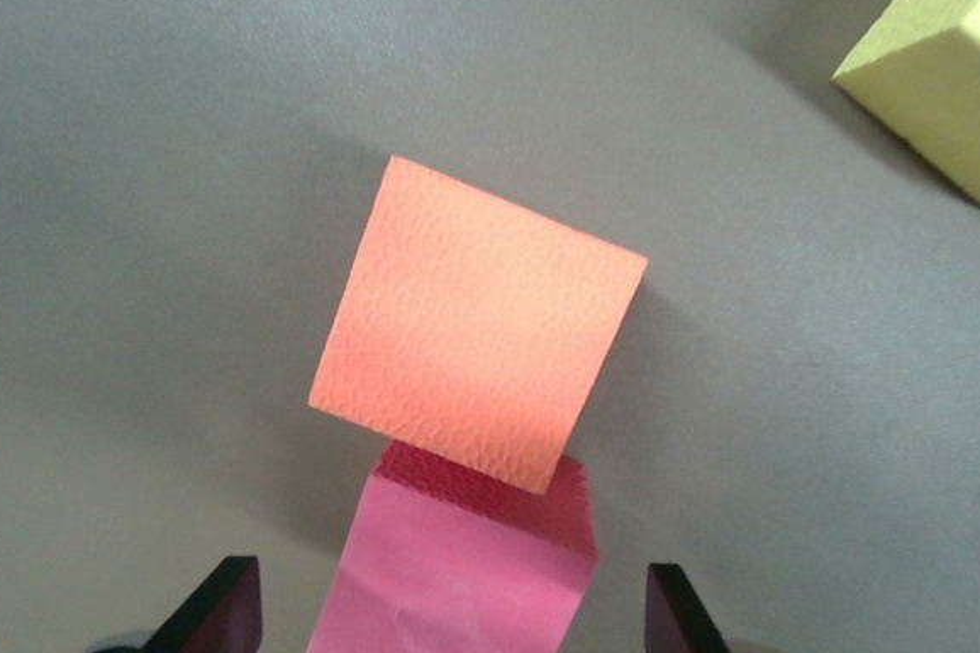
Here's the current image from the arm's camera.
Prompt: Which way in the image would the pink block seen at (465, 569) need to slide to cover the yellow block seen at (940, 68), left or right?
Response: Right

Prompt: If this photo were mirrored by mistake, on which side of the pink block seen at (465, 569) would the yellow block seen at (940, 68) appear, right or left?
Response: Left

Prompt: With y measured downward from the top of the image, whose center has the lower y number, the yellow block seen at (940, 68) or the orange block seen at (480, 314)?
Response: The yellow block

